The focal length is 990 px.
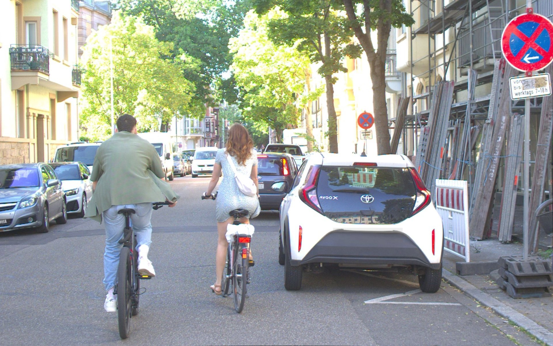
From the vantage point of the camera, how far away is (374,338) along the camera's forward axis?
27.6ft

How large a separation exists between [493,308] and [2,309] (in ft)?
16.4

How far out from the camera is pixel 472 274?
1187 cm

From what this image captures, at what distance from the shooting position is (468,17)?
26.6 meters

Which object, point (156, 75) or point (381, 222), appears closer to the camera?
point (381, 222)

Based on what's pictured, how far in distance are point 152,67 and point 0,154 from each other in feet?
115

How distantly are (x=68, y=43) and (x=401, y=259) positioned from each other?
32280mm

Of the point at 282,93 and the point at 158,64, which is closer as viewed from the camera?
the point at 158,64

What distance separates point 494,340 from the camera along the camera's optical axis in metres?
8.47

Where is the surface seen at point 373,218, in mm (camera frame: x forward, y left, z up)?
(10381, -1043, -511)

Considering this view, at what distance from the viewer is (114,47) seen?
221 ft

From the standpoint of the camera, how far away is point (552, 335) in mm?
8362

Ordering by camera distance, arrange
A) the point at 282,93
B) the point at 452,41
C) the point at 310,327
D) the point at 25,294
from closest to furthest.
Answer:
the point at 310,327 → the point at 25,294 → the point at 452,41 → the point at 282,93

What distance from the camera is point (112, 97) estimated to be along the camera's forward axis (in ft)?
221

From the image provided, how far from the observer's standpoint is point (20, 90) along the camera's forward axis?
3628cm

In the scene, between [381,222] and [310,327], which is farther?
[381,222]

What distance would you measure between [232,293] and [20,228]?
987cm

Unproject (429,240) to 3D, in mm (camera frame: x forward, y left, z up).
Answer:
(10379, -1631, -737)

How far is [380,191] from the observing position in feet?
34.4

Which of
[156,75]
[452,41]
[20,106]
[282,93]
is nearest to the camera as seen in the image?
[452,41]

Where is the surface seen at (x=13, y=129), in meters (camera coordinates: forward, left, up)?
(35.28, 9.32, 1.43)

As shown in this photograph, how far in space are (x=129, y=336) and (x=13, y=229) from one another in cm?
1203

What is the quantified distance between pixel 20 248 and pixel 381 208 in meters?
8.58
